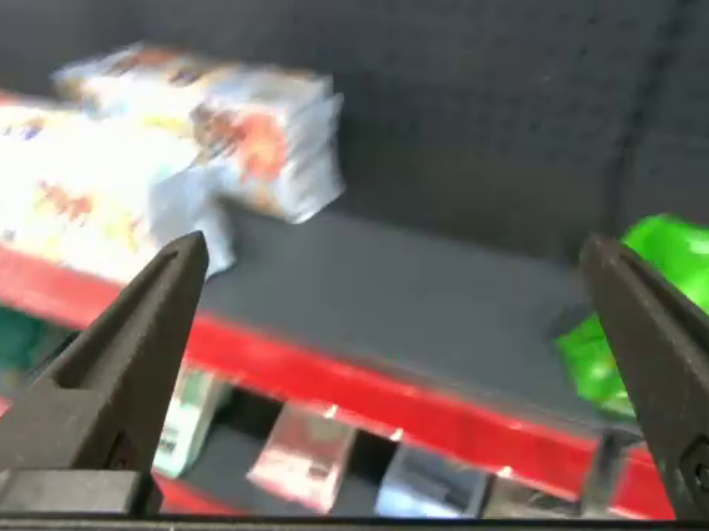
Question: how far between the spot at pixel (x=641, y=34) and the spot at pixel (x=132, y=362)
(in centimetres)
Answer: 47.8 cm

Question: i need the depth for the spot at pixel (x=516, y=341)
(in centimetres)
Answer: 32.3 cm

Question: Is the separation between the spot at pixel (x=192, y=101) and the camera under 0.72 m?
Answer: yes

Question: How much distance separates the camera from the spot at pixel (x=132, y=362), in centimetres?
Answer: 8.7 cm

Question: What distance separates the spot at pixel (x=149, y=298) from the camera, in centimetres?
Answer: 10.2 cm

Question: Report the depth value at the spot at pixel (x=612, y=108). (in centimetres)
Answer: 44.9 cm

